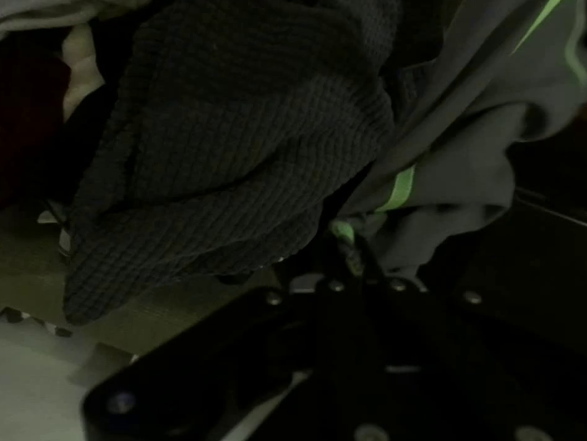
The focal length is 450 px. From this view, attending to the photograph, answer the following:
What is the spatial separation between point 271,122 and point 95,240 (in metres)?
0.232

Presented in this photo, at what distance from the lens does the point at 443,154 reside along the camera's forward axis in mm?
154

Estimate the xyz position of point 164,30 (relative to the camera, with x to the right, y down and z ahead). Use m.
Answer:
(-0.143, -0.209, 0.491)

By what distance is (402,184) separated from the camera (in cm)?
15.7

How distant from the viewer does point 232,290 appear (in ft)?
2.492

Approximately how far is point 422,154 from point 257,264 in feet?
1.463

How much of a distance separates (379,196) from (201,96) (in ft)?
1.234

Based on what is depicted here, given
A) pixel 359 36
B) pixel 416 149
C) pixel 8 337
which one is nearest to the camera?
pixel 416 149

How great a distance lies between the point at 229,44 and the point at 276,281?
1.404ft

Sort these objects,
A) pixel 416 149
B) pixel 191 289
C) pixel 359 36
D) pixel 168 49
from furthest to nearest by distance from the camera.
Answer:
pixel 191 289 → pixel 359 36 → pixel 168 49 → pixel 416 149

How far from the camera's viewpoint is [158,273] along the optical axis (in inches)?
21.28

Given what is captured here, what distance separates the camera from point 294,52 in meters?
0.509

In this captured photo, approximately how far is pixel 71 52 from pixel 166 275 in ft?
1.036

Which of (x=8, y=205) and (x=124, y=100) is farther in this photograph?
(x=8, y=205)

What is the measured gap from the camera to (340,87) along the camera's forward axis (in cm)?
55.1

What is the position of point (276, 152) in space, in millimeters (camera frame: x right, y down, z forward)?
(-20, -81, 540)

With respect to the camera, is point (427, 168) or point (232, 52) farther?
point (232, 52)

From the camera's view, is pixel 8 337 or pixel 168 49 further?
pixel 8 337

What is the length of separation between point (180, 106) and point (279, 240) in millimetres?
206

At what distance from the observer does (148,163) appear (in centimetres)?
49.3

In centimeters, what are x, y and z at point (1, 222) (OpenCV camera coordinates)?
(-49.3, 0.4, 73.3)

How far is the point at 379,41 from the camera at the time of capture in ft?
2.109

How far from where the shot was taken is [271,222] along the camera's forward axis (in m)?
0.537
